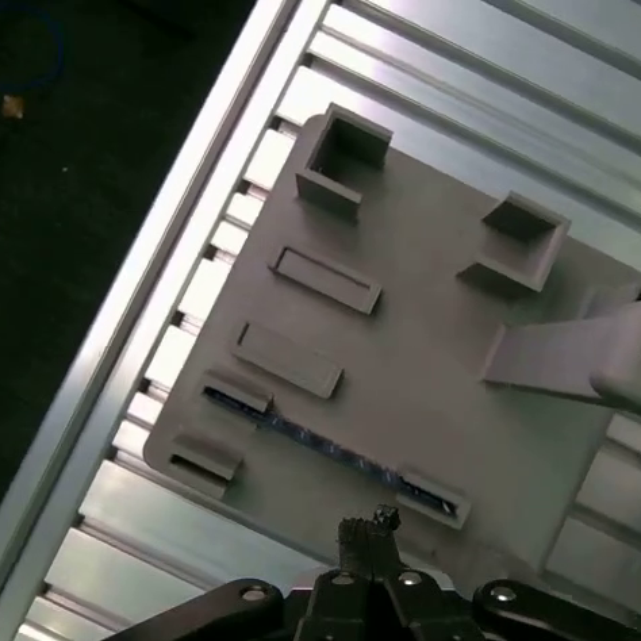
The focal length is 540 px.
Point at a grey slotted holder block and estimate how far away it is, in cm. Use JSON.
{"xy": [375, 341], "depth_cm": 28.2}
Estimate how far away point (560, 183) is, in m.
0.295
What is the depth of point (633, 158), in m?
0.297
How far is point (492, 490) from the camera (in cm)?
28.2
